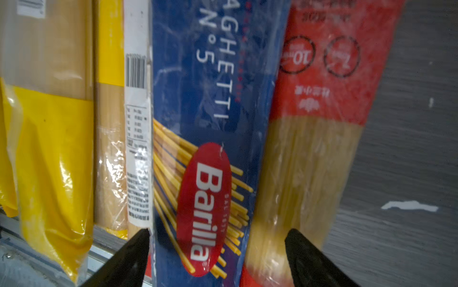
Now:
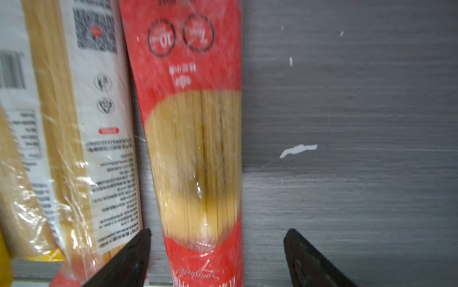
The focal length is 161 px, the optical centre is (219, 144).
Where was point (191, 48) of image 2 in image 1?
[329, 71]
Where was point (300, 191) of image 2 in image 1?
[396, 254]
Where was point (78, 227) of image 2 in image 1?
hidden
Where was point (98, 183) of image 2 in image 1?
hidden
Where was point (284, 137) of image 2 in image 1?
[394, 187]
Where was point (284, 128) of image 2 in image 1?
[397, 176]
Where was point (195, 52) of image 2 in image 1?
[333, 77]
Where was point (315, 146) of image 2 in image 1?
[436, 208]
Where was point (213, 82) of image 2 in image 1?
[343, 113]
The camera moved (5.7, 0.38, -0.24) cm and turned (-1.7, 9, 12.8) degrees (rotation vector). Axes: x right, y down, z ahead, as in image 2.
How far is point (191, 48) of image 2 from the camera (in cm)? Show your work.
In image 1: (329, 71)
Lens distortion: small, but non-square pixels can throw off triangulation
Estimated depth ≈ 10.3 cm
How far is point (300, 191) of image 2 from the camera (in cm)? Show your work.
In image 1: (396, 254)
Lens distortion: small, but non-square pixels can throw off triangulation
Estimated depth ≈ 15.6 cm
